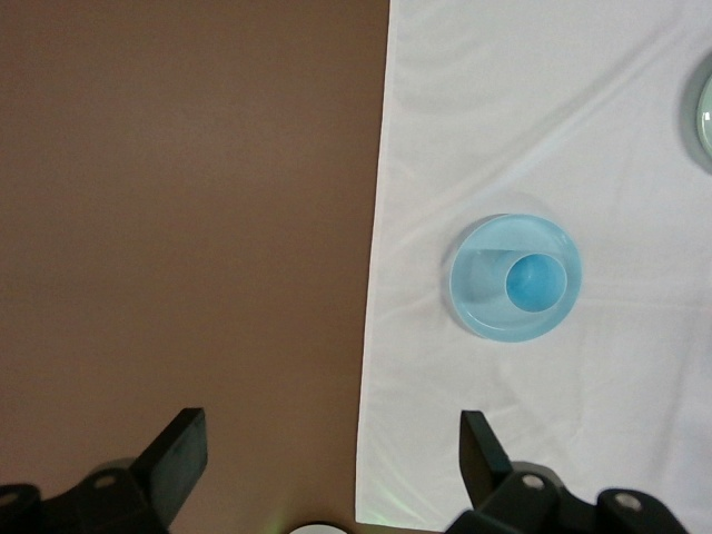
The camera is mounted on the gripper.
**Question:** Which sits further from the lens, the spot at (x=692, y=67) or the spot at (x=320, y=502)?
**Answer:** the spot at (x=320, y=502)

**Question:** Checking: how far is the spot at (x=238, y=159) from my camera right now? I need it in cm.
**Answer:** approximately 58.5 centimetres

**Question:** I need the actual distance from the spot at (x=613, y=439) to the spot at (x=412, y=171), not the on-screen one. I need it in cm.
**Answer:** approximately 51.6 centimetres

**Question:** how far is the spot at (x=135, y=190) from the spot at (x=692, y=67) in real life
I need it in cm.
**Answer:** approximately 75.9 centimetres

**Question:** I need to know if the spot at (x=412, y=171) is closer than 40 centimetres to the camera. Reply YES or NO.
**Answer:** NO

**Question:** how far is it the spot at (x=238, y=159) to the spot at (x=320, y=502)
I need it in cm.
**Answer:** approximately 54.4 centimetres

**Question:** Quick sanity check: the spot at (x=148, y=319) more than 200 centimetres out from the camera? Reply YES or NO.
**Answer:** NO

